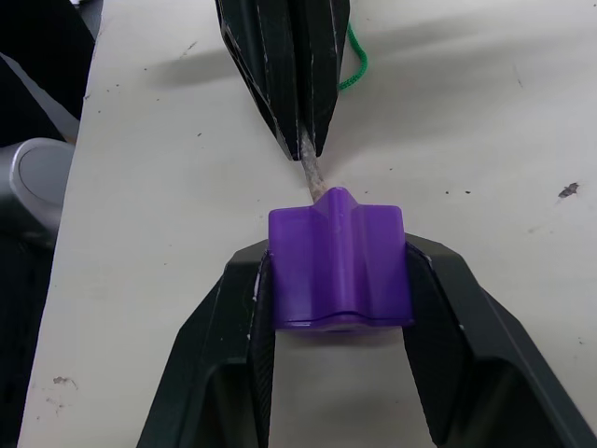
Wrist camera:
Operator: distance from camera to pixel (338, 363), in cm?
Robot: Pixel (338, 363) sits about 9.3 cm away.
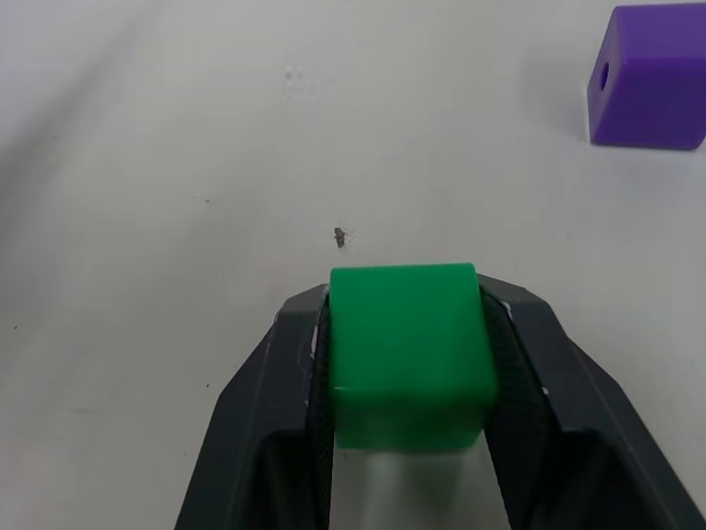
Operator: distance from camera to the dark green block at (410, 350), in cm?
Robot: The dark green block at (410, 350) sits about 7.6 cm away.
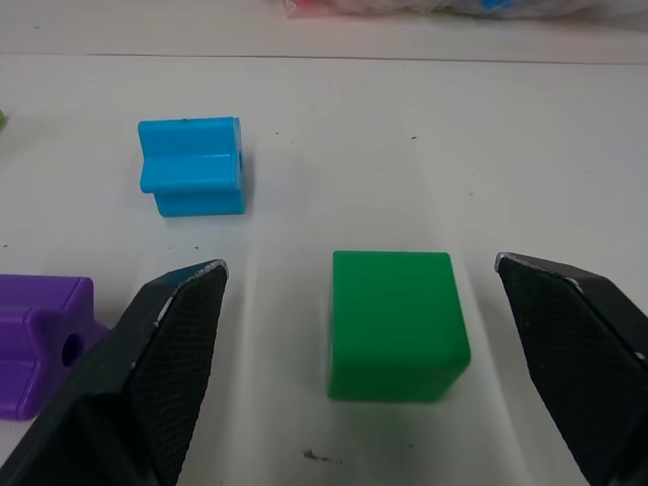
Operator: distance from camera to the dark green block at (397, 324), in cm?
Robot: The dark green block at (397, 324) sits about 8.5 cm away.
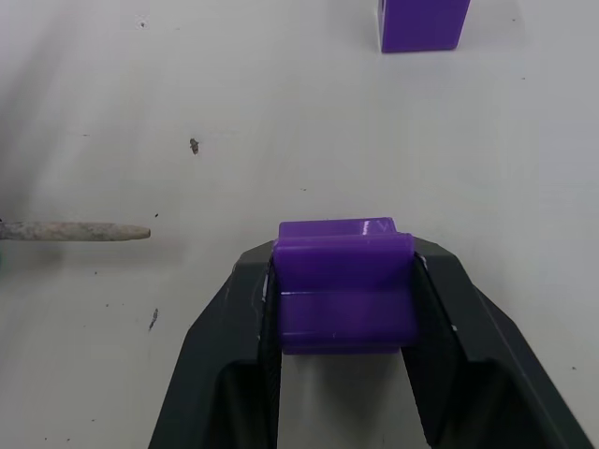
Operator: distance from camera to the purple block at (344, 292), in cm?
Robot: The purple block at (344, 292) sits about 8.0 cm away.
